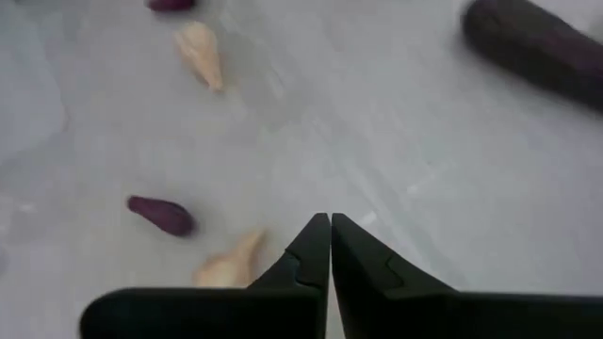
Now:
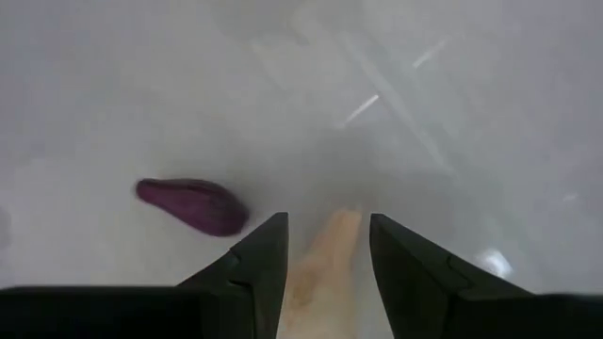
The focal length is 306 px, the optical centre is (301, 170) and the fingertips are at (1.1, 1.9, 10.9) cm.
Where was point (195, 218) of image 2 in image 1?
[161, 220]
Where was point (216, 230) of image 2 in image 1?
[173, 231]
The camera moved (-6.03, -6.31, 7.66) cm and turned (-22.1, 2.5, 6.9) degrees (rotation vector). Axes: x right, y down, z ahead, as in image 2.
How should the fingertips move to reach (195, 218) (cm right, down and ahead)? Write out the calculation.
Match in image 1: (161, 220)
Lens distortion: small
Without the rotation = (161, 220) rotated by (22.1, -2.5, -6.9) degrees = (144, 118)
Disparity in y = 118 − 218 = -100 px
Pixels from centre = 118 − 170 = -52 px
Depth = (focal length × move down − pixels from centre × move ahead) / disparity = (306 × (-6.31) − (-52) × 7.66) / (-100) = (-1930.86 − (-398.32)) / (-100) = -1532.54 / (-100) = 15.3 cm
Right of the camera = (x − centre x) × depth / focal length = (195 − 301) × 15.3 / 306 = -5.3 cm
Down from the camera = (y − centre y) × depth / focal length = (218 − 170) × 15.3 / 306 = 2.4 cm
From the fingertips = (right, down, depth) − fingertips = (-5.3, 2.4, 15.3) − (1.1, 1.9, 10.9) = (-6.4, 0.5, 4.4) cm
Would closing now pinch that exact spot? no
